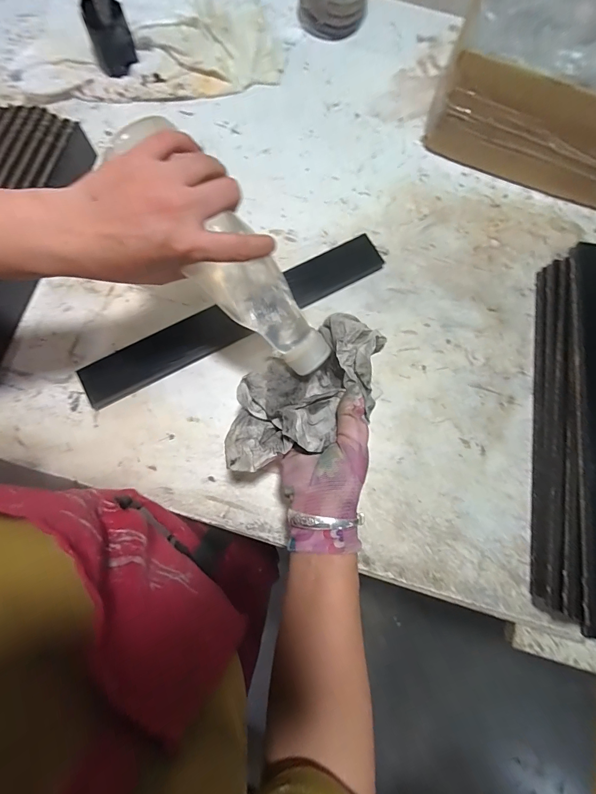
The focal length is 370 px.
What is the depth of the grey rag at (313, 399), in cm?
33.1
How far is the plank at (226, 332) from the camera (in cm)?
44.3
